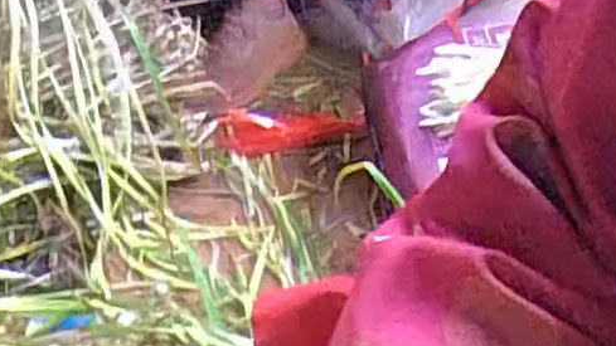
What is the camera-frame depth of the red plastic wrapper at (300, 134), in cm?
108.1
